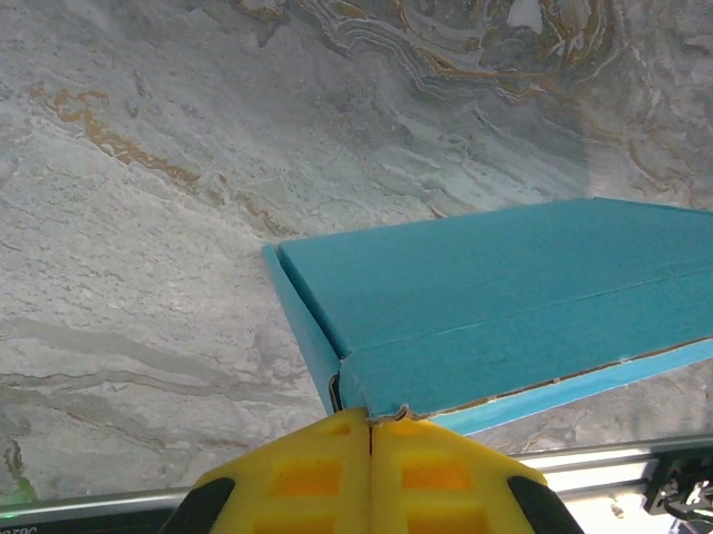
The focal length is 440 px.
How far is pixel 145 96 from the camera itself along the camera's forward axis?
0.188 m

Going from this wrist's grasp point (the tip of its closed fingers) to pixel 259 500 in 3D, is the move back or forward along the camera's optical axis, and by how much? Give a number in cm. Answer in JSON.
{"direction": "back", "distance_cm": 3.5}

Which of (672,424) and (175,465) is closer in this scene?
(175,465)

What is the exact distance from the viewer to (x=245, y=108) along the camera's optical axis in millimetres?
201

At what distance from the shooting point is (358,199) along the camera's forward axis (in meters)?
0.231

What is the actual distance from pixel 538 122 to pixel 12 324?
11.39 inches

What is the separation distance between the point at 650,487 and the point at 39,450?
49.2cm

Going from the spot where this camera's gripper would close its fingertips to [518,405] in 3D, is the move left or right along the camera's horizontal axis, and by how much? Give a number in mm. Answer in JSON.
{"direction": "right", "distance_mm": 33}

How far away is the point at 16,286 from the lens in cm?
20.0

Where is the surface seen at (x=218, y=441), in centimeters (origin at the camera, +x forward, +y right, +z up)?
(26.0, -8.6, -10.4)

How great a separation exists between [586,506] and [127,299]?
1.360ft

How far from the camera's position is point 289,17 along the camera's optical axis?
19.2 cm

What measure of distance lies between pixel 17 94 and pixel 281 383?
0.186 m

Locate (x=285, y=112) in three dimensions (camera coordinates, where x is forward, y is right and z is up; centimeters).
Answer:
(20.6, -3.6, 7.3)

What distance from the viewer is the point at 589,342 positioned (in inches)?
4.05

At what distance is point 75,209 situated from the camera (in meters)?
0.196

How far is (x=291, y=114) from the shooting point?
207 mm

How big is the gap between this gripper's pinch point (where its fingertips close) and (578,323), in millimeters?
60

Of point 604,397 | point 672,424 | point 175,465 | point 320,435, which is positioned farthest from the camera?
point 672,424

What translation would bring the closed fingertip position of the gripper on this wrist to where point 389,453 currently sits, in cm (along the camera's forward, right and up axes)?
(-2.3, 0.3, 0.5)

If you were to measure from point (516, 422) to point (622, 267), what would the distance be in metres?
0.222

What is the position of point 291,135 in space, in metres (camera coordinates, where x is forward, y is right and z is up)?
(0.210, -0.034, 0.064)

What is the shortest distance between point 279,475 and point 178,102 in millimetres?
177

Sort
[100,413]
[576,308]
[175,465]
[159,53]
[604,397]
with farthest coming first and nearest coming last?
[604,397], [175,465], [100,413], [159,53], [576,308]

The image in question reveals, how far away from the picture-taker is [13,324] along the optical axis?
206 millimetres

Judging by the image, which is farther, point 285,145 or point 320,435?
point 285,145

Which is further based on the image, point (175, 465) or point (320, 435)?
point (175, 465)
